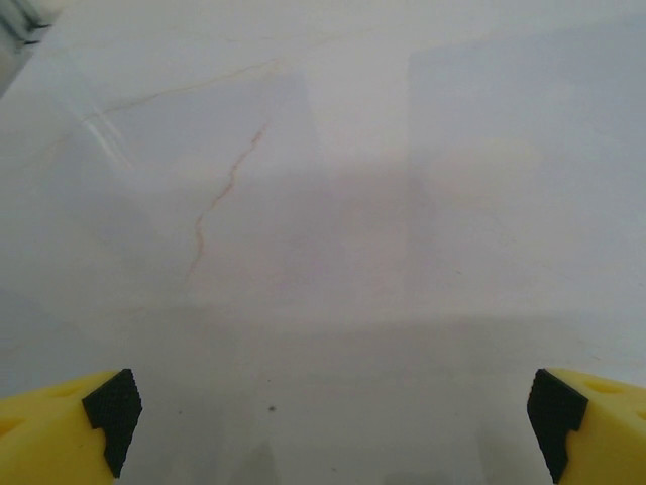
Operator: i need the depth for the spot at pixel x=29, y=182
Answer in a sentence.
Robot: I'd say 227 millimeters.
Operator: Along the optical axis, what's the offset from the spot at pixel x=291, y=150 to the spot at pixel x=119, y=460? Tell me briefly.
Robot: -116 millimeters.
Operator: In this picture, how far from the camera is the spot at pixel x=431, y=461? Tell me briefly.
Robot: Estimated at 118 millimeters.
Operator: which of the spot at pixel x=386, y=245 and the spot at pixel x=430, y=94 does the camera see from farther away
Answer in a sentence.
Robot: I think the spot at pixel x=430, y=94.
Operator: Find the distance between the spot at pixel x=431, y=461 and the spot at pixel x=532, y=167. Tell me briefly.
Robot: 127 millimeters or so.
